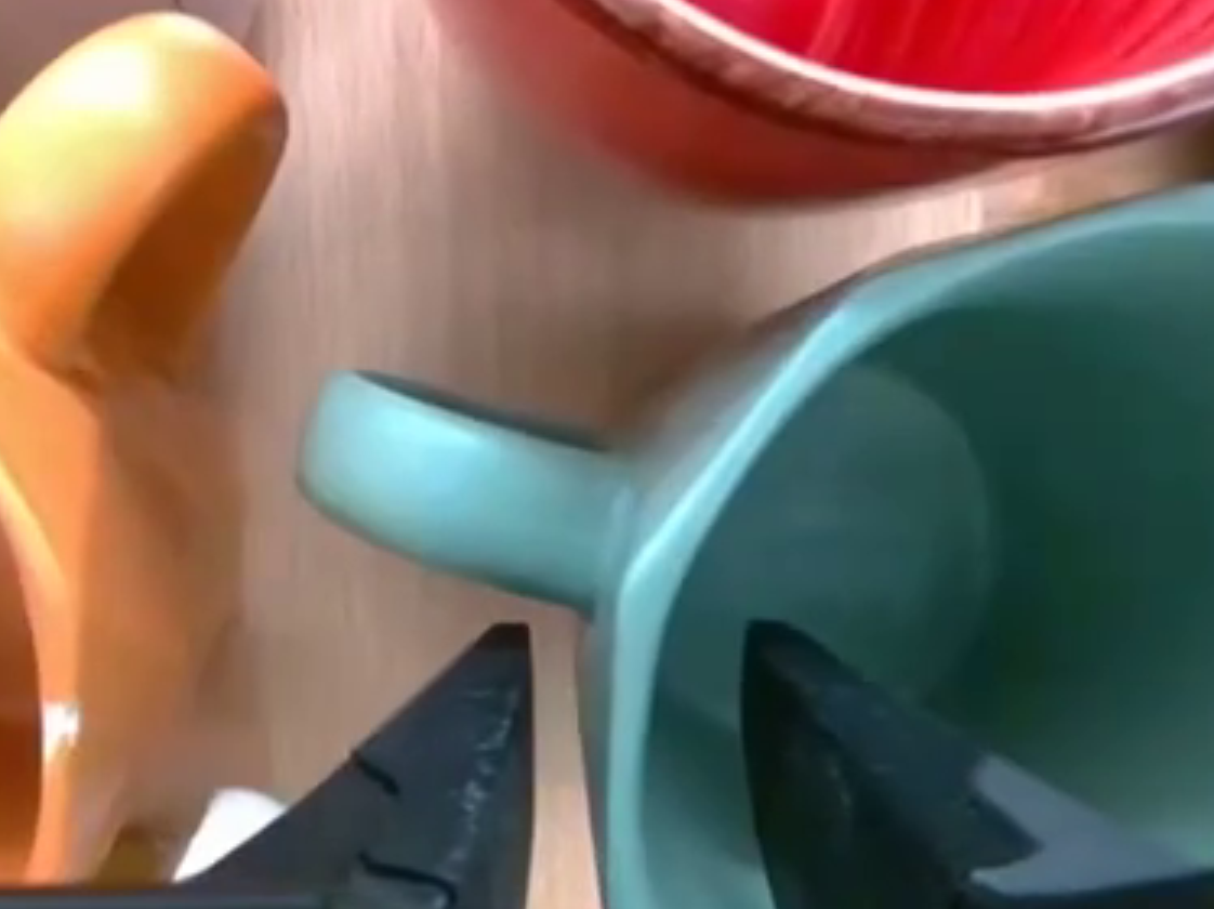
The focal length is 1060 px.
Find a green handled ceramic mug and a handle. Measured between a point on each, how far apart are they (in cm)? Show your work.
Green handled ceramic mug: pixel (1127, 469), depth ≈ 13.4 cm
Handle: pixel (478, 491), depth ≈ 9.3 cm
Difference across the image ≈ 8.0 cm
Depth difference = 13.4 - 9.3 = 4.1 cm
Straight-line distance = sqrt(difference across the image^2 + depth difference^2) = sqrt(8.0^2 + 4.1^2) = 9.0 cm
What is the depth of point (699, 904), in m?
0.098
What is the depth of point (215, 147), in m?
0.092
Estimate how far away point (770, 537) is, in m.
0.174
